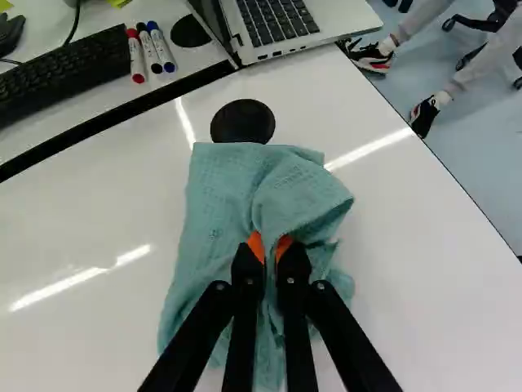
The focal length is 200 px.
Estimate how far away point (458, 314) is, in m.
0.184
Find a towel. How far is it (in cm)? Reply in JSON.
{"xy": [221, 205], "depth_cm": 19.0}
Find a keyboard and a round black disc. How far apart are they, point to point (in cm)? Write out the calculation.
Keyboard: at (66, 73), depth ≈ 28.9 cm
Round black disc: at (243, 122), depth ≈ 27.0 cm
Difference across the image ≈ 29.2 cm
Depth difference = 28.9 - 27.0 = 1.9 cm
Total distance = √(difference across the image² + depth difference²) = √(29.2² + 1.9²) = 29.3 cm
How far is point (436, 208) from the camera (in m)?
0.216
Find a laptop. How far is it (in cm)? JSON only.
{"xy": [281, 24], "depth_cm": 29.8}
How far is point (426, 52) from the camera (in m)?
1.320
